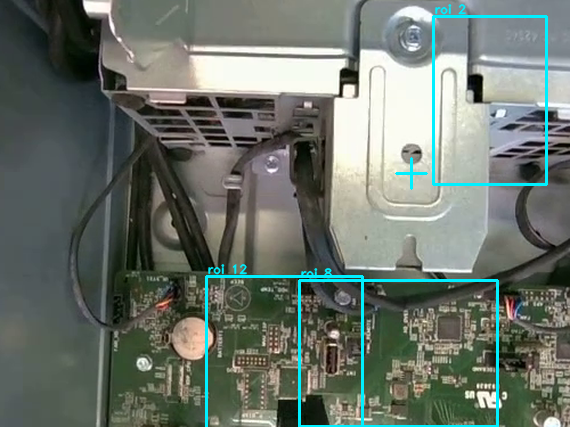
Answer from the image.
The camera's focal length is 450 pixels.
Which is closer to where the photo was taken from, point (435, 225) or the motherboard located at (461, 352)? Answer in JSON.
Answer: {"estimate": "point (435, 225)"}
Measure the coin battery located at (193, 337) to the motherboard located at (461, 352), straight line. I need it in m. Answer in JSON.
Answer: {"estimate_m": 0.128}
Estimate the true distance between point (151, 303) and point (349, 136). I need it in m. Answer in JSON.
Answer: {"estimate_m": 0.132}
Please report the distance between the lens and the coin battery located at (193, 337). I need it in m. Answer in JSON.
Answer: {"estimate_m": 0.209}
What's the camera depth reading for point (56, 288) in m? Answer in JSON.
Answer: {"estimate_m": 0.164}
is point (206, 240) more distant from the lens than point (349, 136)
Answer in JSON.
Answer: {"estimate": true}
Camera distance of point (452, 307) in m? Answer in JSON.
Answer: {"estimate_m": 0.218}
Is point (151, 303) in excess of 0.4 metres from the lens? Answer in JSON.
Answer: {"estimate": false}
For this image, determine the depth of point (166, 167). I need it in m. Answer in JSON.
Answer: {"estimate_m": 0.224}
